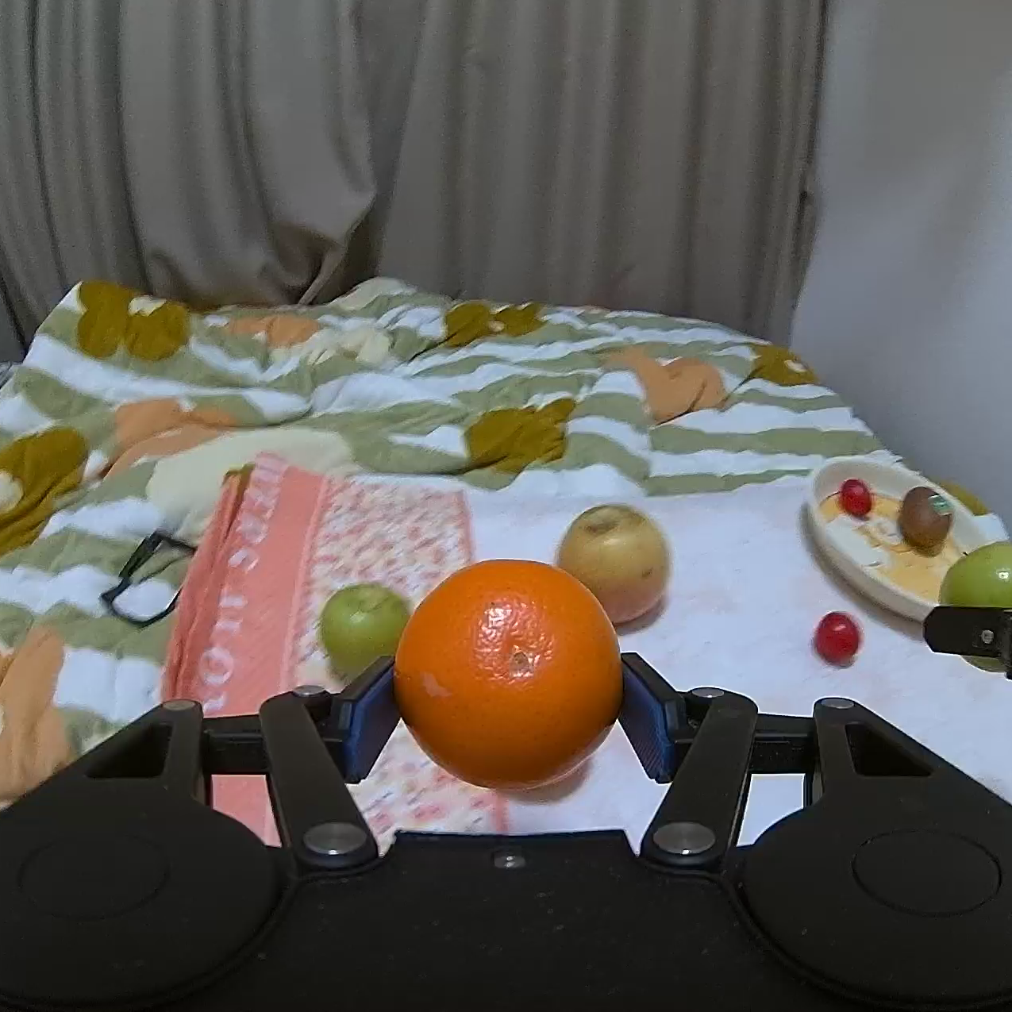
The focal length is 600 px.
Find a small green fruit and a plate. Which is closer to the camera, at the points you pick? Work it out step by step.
Small green fruit: at (360, 619), depth ≈ 29.5 cm
Plate: at (863, 569), depth ≈ 36.3 cm
Compare the depths: 29.5 < 36.3
Closer to the camera: small green fruit
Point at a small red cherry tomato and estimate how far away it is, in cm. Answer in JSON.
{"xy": [836, 640], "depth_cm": 33.4}
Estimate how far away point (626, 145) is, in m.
1.20
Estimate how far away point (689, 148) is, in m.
1.21
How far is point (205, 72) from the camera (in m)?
0.85
